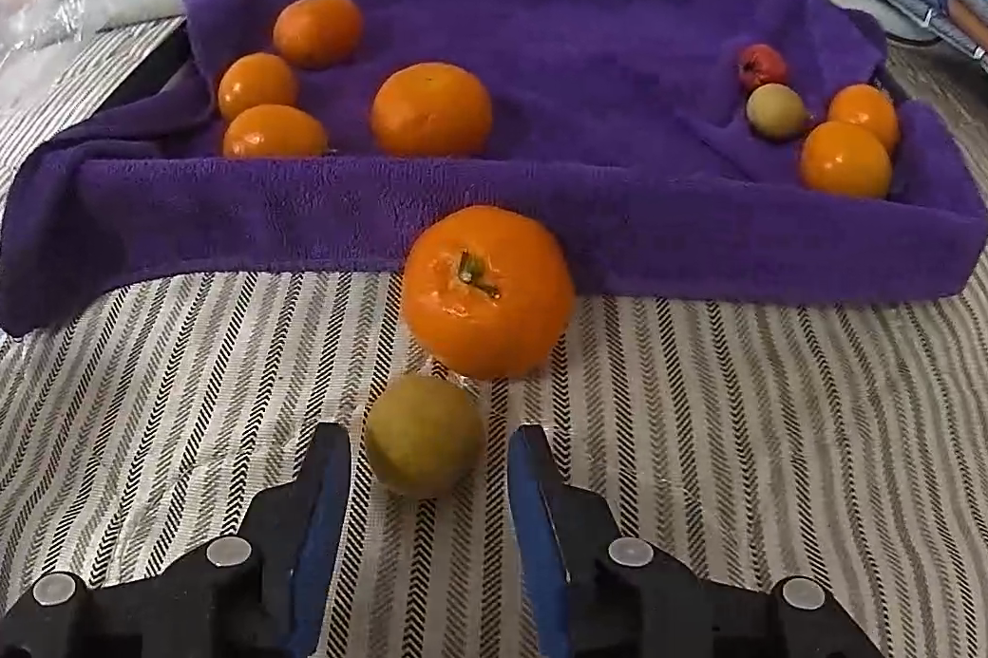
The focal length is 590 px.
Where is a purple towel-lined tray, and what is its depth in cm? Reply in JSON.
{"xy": [607, 226], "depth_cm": 14.7}
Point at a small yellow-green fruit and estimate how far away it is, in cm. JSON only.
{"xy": [424, 432], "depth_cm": 12.1}
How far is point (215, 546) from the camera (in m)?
0.077
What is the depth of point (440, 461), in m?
0.120
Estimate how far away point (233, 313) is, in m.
0.173
